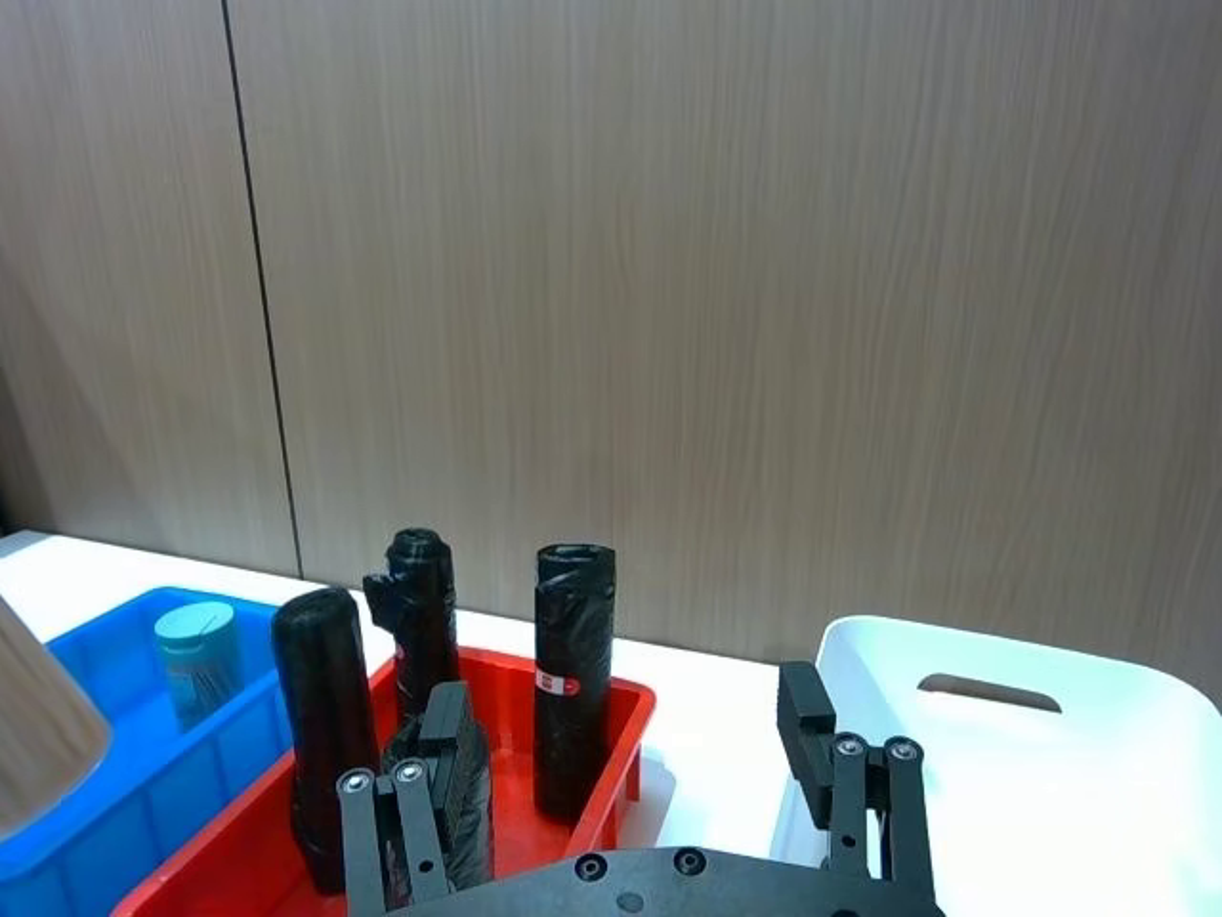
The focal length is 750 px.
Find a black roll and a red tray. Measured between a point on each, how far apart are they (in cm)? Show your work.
Black roll: pixel (575, 591), depth ≈ 41.6 cm
Red tray: pixel (239, 868), depth ≈ 36.6 cm
Offset in the image plane ≈ 20.8 cm
Depth offset = 41.6 − 36.6 = 5.0 cm
Total distance = √(offset in the image plane² + depth offset²) = √(20.8² + 5.0²) = 21.4 cm
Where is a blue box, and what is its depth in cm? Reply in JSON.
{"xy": [159, 784], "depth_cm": 39.4}
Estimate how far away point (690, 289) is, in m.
0.552
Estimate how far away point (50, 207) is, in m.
0.704
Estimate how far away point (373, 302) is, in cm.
63.6
